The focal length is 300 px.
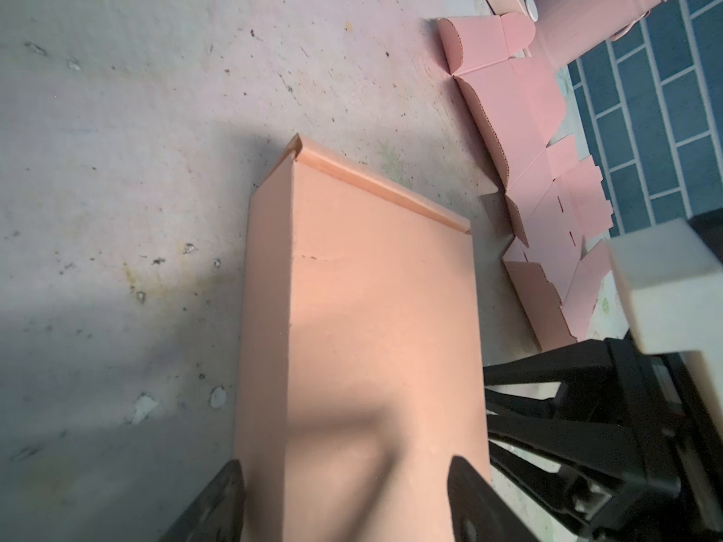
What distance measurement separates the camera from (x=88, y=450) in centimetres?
8.2

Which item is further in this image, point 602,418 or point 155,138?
point 602,418

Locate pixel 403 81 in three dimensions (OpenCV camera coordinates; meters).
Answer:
(0.029, -0.123, 0.228)

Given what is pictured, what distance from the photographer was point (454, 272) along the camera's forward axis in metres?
0.15

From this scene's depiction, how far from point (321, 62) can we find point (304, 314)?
148 mm

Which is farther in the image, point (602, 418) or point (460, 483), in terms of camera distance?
point (602, 418)

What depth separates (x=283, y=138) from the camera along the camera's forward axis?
150mm

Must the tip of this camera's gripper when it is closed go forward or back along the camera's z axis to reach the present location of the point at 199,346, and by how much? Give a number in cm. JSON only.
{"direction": "forward", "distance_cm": 1.7}

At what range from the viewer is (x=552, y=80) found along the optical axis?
377 millimetres

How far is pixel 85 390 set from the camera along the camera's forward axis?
8.5 centimetres

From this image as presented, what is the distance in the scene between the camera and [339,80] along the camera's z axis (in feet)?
0.60

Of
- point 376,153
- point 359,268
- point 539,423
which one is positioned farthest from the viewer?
point 376,153

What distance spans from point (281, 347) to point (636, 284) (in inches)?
4.43

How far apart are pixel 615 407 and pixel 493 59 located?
327 millimetres

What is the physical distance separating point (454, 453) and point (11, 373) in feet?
0.48

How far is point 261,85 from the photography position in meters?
0.15

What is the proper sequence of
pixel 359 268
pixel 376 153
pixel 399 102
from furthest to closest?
pixel 399 102, pixel 376 153, pixel 359 268

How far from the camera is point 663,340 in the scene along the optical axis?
4.05 inches

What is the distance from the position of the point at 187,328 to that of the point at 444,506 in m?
0.11

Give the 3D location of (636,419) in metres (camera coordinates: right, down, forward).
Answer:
(0.115, 0.058, 0.130)

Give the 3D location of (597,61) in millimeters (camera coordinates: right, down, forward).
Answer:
(412, -341, 593)

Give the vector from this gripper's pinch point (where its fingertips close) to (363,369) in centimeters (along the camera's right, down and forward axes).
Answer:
(0.7, -2.7, 1.1)

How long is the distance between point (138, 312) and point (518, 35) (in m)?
0.45

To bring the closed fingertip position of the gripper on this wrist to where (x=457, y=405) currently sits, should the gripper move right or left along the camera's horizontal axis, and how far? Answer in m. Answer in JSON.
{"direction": "right", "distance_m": 0.047}

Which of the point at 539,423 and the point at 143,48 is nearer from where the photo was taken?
the point at 143,48

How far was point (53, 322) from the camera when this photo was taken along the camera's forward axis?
0.08 m

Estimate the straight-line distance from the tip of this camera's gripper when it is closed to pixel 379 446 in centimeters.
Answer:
1.6
